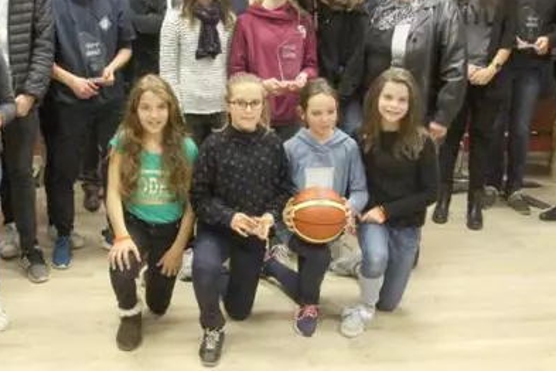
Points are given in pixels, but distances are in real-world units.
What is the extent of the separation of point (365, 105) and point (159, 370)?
1347 millimetres

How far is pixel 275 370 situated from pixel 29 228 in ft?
4.53

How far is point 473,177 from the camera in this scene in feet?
15.4

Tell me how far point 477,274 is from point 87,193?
2241 millimetres

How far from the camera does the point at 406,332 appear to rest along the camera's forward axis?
3.37 metres

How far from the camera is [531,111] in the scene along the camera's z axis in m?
5.09

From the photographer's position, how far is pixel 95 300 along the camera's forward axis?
11.4 ft

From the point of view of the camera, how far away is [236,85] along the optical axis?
2.98m

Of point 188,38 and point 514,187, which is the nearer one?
point 188,38

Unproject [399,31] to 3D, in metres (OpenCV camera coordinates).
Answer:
(0.56, -0.71, 3.68)

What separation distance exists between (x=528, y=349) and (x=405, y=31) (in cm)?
146

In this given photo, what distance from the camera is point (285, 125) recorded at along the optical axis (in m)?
3.62

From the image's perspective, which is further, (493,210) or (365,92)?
(493,210)

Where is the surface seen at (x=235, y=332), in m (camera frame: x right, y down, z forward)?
(-0.17, 0.59, 3.26)

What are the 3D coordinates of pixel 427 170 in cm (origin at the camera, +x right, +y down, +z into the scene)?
(61, -6, 331)

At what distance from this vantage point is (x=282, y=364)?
304 centimetres

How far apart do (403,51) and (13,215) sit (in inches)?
80.7

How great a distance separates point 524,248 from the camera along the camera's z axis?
4403 mm

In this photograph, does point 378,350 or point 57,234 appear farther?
point 57,234

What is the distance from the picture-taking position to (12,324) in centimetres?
321

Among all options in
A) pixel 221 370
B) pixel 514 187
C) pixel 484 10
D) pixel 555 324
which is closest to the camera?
pixel 221 370

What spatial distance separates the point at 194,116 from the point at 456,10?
1320mm

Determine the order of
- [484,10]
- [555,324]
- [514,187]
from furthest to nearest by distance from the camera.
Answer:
[514,187]
[484,10]
[555,324]
